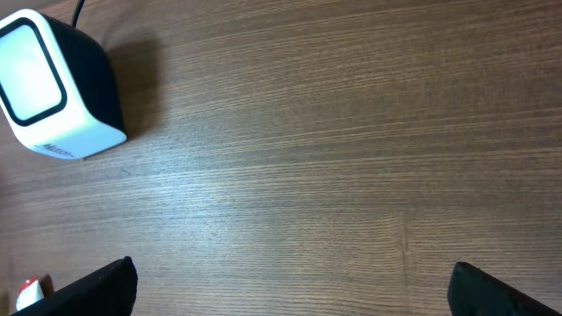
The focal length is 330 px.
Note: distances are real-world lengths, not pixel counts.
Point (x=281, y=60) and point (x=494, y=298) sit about 10 inches from each other.
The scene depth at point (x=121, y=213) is 13 inches.
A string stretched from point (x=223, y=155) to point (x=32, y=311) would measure 10 inches.
